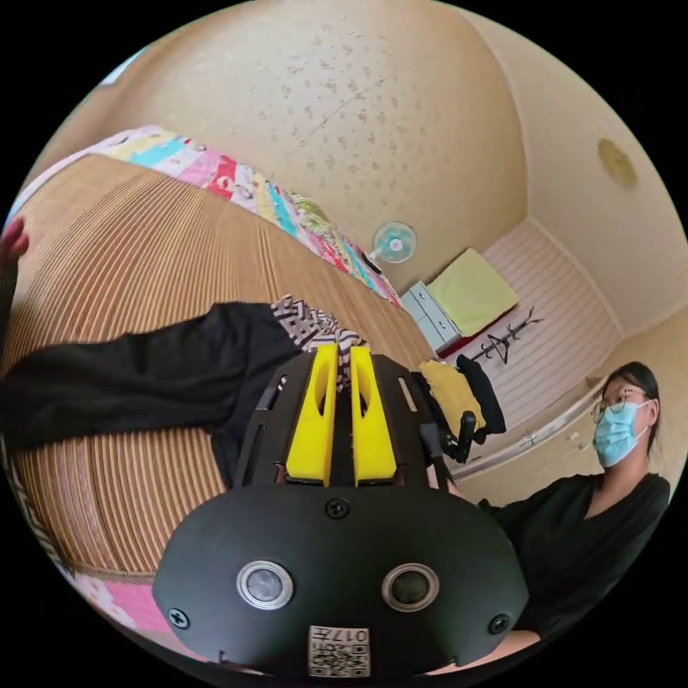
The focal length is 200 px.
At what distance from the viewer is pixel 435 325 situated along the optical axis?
8.292 ft

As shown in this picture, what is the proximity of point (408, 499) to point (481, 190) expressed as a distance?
120.86 inches

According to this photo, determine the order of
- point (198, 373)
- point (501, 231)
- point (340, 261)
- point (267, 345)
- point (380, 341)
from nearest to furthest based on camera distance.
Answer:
point (198, 373) < point (267, 345) < point (380, 341) < point (340, 261) < point (501, 231)

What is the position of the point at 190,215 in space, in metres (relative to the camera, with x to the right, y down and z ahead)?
(-0.461, -0.399, 0.406)

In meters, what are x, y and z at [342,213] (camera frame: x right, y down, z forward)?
(-0.045, -1.263, 1.615)

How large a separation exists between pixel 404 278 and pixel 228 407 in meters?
2.767

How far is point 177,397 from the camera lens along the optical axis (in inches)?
8.00

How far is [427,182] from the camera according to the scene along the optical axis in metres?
1.527

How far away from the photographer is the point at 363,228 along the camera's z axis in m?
1.824

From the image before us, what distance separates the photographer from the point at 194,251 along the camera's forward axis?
0.362 metres

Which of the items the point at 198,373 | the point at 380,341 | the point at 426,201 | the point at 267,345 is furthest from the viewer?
the point at 426,201

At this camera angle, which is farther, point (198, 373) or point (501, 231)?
point (501, 231)

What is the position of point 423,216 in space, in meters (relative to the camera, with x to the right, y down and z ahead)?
(0.864, -1.509, 1.896)

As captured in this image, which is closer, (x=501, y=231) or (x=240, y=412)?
(x=240, y=412)

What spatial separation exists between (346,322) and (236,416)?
569 millimetres

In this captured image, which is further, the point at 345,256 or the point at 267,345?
the point at 345,256

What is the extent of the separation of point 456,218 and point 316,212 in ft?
6.007

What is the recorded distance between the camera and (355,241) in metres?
1.921

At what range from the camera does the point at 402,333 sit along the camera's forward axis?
1253 millimetres

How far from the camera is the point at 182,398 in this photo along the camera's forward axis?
207 mm

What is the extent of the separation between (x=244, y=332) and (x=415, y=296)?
273.3cm

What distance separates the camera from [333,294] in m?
0.830

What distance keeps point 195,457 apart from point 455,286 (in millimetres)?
3068
